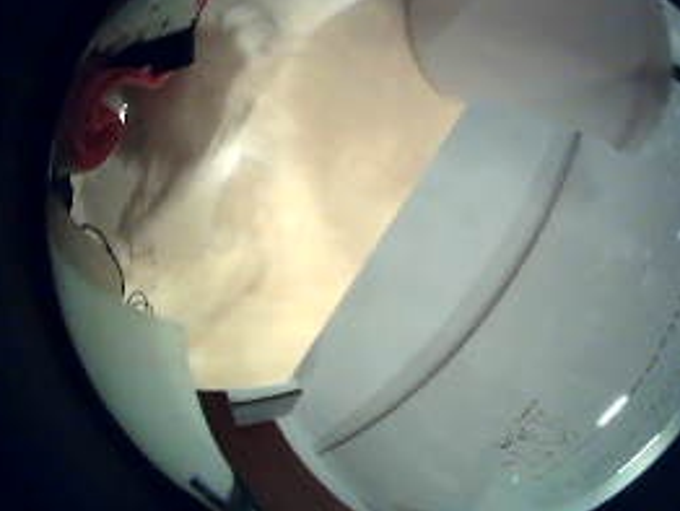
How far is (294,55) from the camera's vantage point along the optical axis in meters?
0.090

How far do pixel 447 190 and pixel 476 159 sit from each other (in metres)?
0.161

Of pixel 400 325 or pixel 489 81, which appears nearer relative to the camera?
pixel 489 81

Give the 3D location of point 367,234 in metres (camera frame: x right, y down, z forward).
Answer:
(0.032, -0.025, 0.236)

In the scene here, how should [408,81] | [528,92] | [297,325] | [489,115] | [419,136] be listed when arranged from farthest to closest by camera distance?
[489,115]
[297,325]
[419,136]
[408,81]
[528,92]

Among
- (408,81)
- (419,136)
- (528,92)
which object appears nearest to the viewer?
(528,92)

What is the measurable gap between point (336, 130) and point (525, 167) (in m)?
0.663

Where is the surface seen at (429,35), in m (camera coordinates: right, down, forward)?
(0.057, -0.170, 0.077)

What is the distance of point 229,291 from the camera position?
0.191 metres

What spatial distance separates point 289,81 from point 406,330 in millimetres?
760

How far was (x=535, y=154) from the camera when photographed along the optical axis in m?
0.356

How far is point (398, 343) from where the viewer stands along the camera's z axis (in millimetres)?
709

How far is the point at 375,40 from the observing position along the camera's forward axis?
0.308 ft

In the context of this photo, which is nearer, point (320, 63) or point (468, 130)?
point (320, 63)

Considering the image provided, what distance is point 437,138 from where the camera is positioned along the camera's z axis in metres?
0.190

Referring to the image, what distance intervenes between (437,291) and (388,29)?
26.82 inches

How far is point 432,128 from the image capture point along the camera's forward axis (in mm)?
177

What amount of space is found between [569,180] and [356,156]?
68.2 cm

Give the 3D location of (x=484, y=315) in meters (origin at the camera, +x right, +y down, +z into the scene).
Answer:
(0.427, 0.214, 0.503)

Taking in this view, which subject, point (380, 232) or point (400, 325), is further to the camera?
point (400, 325)

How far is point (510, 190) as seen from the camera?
0.435 m

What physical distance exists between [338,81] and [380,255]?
0.713 m

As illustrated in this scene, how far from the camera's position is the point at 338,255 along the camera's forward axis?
23.4 centimetres
